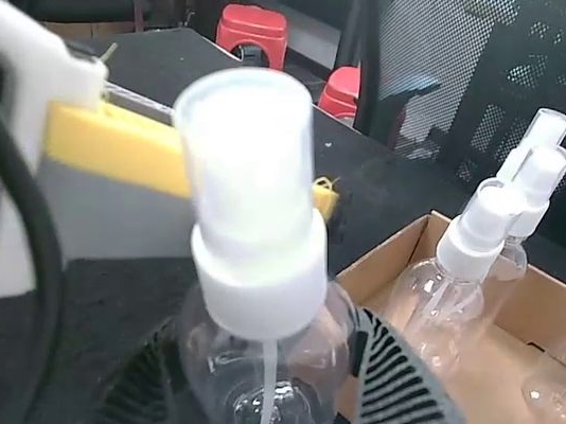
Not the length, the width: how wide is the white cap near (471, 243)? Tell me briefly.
Best guess: 0.9 in.
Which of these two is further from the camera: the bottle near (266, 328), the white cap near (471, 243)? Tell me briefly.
That would be the white cap.
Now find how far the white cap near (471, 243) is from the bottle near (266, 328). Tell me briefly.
Looks like 4.9 in.
